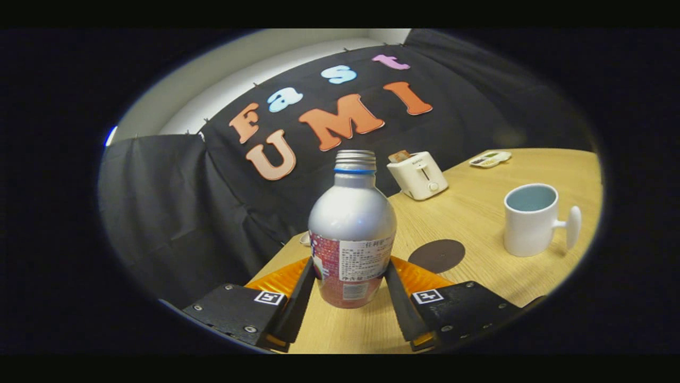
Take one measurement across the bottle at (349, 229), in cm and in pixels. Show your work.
True span ≈ 5.7 cm
Edge pixels: (308, 229), (396, 229)
Apparent span = 396 - 308 = 88 px
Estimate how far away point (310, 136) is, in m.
0.81
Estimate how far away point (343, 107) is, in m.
0.73
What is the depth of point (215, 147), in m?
0.86
